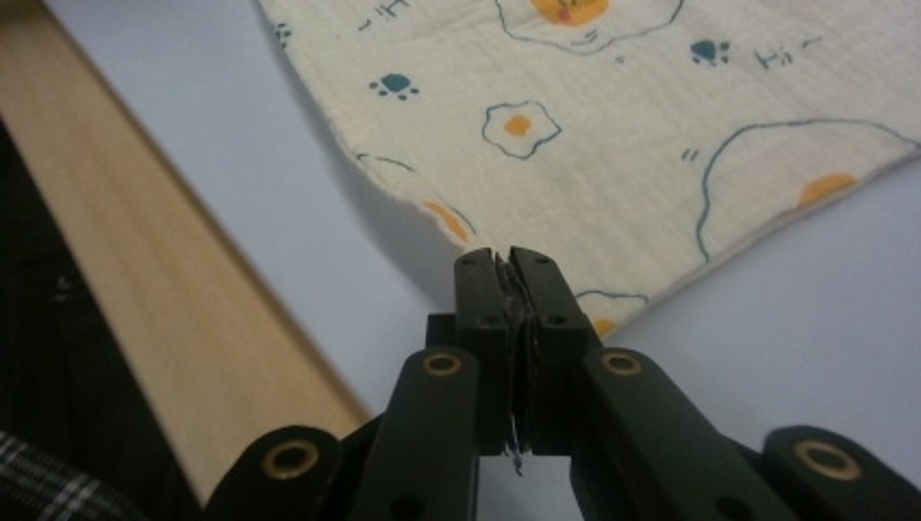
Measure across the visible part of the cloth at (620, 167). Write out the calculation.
Physical span: about 18.9 cm
Edges: (357, 167), (889, 167)
Apparent span = 889 - 357 = 532 px
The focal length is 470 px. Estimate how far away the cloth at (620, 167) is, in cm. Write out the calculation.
Distance from the camera = focal length * physical span / apparent span = 470 * 18.9 / 532 = 16.7 cm
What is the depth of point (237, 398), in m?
0.149
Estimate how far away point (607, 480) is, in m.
0.060
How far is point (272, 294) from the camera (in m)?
0.164
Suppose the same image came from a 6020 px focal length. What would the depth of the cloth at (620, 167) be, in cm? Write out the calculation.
Distance from the camera = focal length * physical span / apparent span = 6020 * 18.9 / 532 = 213.9 cm
